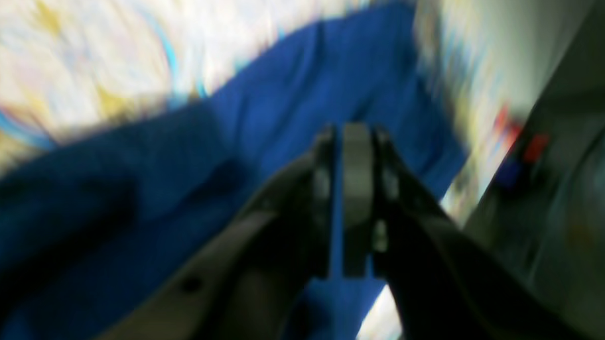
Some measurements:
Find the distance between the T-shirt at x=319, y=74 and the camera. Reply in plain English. It's roughly 27.6cm from the lens.
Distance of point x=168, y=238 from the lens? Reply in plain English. About 21.7cm from the camera.
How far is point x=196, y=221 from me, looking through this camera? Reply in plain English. Looks like 22.4cm.
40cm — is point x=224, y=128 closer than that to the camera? yes
